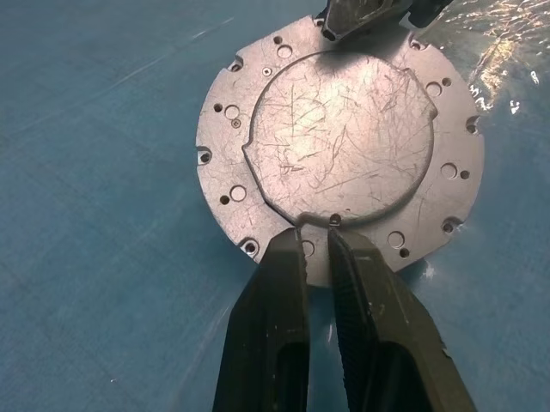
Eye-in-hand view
camera to the spot at (382, 330) distance pls
6.1cm
Which is the more faraway one, the spot at (529, 324) or the spot at (241, 296)?
the spot at (529, 324)
Guess how far the spot at (404, 239) is from the lens.
10.6cm
So how far away from us is the spot at (217, 274) in this picture?
13.7cm
I'm checking: the spot at (186, 324) further than 5cm from the camera? Reply YES or NO.
YES
How far does the spot at (284, 233) lie from the point of view of this shot?
9.8cm
What is the distance between the spot at (217, 274) and the spot at (241, 296), measured point to point?
6.7cm
